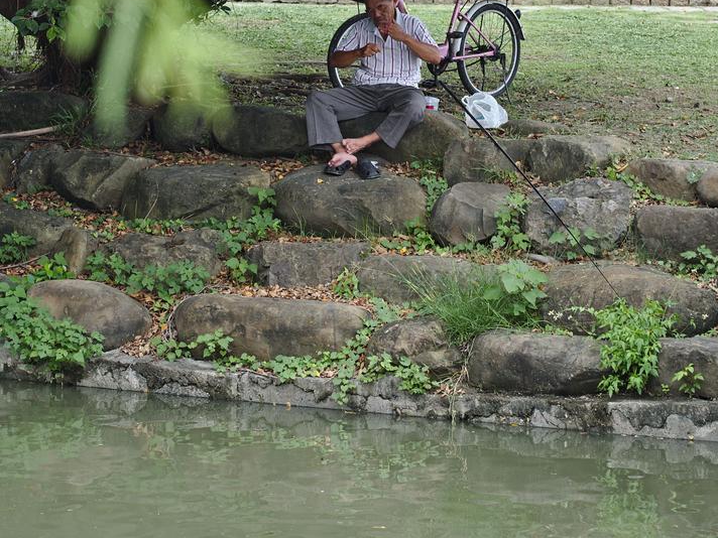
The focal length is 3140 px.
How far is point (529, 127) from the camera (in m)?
16.359
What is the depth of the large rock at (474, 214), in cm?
1460.9
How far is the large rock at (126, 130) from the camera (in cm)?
1664.1
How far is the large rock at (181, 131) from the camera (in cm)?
1673.4
